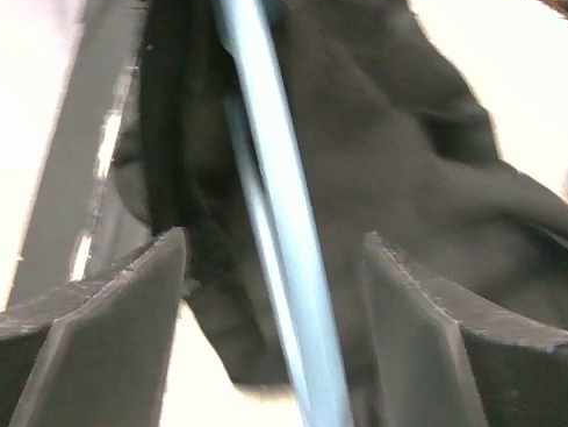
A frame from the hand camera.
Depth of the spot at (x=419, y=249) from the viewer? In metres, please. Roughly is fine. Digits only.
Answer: 0.31
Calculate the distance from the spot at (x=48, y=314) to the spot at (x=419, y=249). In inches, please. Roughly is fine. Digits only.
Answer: 10
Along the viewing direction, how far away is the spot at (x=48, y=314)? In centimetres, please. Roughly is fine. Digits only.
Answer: 8
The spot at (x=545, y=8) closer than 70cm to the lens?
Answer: Yes
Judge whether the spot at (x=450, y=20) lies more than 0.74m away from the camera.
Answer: No
